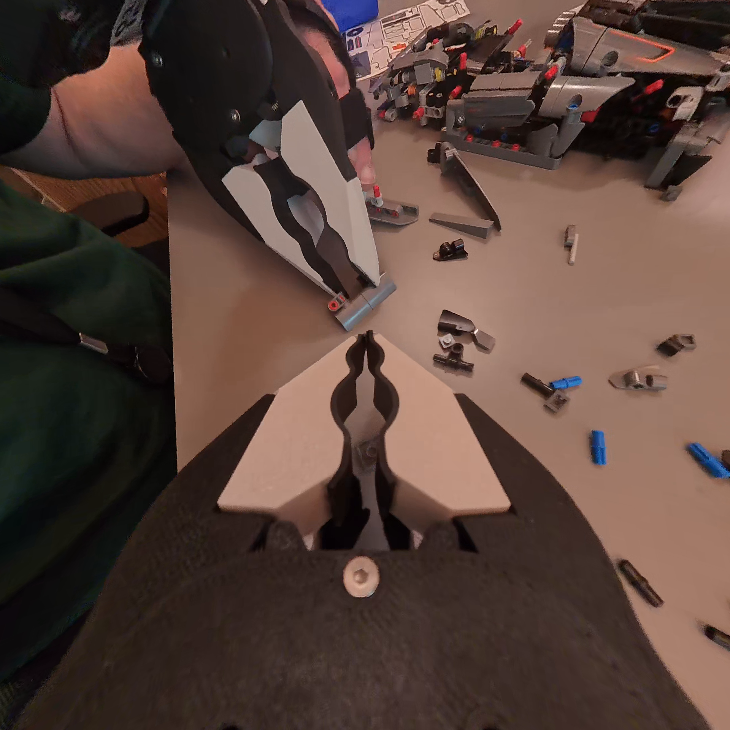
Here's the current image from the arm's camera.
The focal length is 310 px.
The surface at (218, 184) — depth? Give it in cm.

It's about 18.4 cm away.

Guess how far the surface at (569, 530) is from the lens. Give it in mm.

Depth: 60 mm.

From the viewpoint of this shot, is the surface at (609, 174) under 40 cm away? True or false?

true

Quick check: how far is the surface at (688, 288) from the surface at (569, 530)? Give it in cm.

Roughly 20.1 cm.

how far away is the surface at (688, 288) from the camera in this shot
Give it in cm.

Roughly 17.6 cm from the viewpoint.

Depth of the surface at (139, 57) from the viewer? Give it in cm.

Approximately 23.8 cm.

